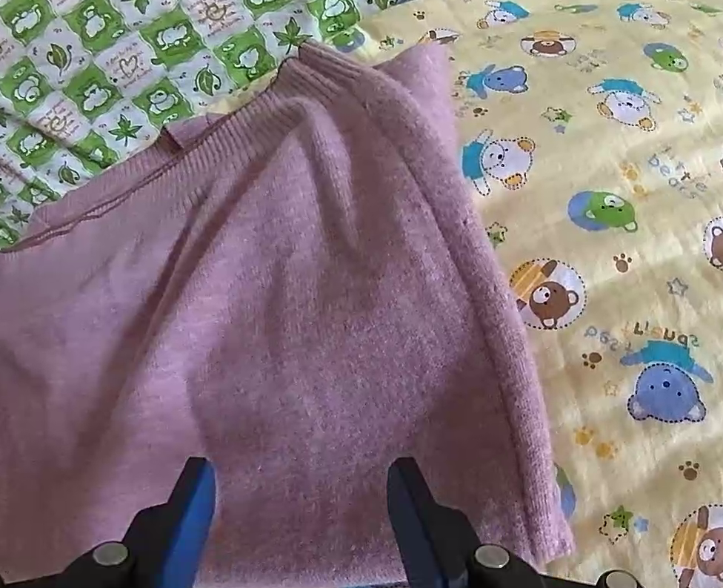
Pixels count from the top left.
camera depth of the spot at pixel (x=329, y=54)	23.6 centimeters
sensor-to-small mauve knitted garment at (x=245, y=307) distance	18.9 centimeters
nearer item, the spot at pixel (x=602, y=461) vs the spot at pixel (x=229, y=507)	the spot at pixel (x=602, y=461)
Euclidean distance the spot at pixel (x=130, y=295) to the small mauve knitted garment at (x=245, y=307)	8.9 centimeters
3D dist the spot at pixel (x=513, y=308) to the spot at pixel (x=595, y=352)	3.9 centimeters
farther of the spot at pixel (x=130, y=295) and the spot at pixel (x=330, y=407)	the spot at pixel (x=130, y=295)
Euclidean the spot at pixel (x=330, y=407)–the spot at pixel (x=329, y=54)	19.5 centimeters
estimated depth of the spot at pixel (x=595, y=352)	14.9 centimeters
